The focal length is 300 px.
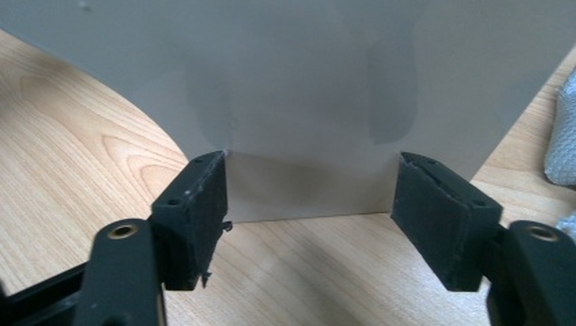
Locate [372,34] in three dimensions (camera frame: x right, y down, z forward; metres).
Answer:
(0.021, -0.031, 0.071)

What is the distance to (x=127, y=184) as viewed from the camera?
0.173 meters

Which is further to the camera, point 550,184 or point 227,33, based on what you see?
point 550,184

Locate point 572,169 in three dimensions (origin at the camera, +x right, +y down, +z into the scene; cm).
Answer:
(13.0, 0.2, 13.3)

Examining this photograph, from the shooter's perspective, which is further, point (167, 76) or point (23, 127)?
point (23, 127)

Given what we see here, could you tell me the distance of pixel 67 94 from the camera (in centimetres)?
22.8

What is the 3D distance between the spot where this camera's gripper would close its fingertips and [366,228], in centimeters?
4.7

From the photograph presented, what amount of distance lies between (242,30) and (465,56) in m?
0.057

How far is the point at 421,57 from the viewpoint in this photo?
0.247ft

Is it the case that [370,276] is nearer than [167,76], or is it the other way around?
[167,76]

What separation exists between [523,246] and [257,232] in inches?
4.27

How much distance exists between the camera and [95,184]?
175 millimetres

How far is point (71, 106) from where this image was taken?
0.219 meters

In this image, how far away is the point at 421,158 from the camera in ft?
0.307

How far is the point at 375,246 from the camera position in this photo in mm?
136

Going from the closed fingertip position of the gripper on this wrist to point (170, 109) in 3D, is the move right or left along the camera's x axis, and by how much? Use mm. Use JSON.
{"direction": "left", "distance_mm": 43}

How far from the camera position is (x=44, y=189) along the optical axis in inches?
6.97

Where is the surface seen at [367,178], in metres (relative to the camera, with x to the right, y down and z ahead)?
(0.030, 0.005, 0.109)

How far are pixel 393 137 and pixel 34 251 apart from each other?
0.185m

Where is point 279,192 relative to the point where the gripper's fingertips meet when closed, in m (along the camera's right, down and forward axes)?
(-0.012, 0.003, 0.008)

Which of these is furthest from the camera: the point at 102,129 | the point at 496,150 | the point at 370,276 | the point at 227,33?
the point at 102,129

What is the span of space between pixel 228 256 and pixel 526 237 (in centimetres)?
11.5

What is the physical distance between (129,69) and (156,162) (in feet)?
0.365

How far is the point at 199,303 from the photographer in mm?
130

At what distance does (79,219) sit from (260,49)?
152 millimetres

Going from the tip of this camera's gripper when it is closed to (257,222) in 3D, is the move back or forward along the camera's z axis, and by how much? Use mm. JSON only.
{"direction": "forward", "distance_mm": 37}

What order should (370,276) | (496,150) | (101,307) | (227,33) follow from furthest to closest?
(496,150), (370,276), (227,33), (101,307)
